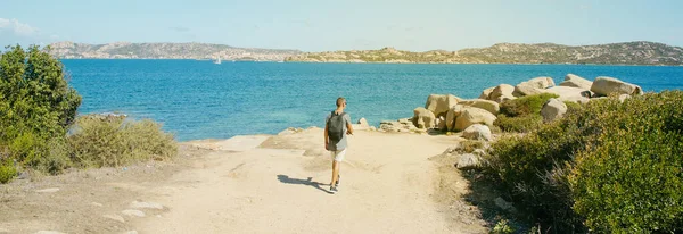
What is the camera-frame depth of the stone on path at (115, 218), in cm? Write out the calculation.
Edge pixels: (103, 215), (125, 221)
Actual span across the line of sight ≈ 37.6 cm
Apparent span = √((125 − 103)² + (221 − 215)²) = 23 px
Focal length ≈ 480 px
Distance = focal length × actual span / apparent span = 480 × 37.6 / 23 = 784.7 cm
